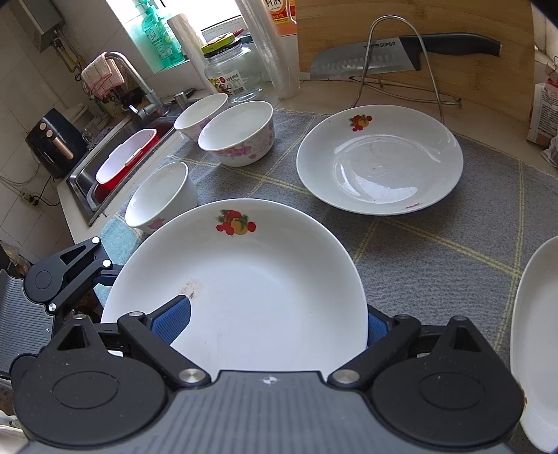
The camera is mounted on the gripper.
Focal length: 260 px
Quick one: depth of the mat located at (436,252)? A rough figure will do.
Roughly 200 mm.
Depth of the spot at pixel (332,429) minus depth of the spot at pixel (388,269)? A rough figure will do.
-170 mm.
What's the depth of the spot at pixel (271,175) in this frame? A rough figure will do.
That's 331 mm.
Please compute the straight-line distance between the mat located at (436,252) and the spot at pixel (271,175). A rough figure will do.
It comes to 217 mm.
